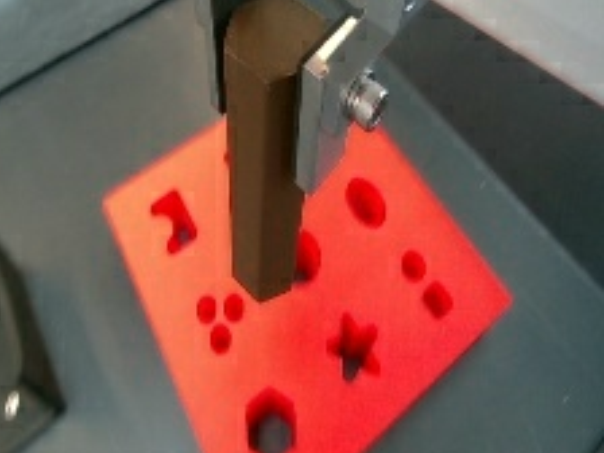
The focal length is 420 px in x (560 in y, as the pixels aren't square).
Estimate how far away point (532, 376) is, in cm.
33.0
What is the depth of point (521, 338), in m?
0.341
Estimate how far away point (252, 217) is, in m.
0.155
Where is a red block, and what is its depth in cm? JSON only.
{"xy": [281, 397], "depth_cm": 28.5}
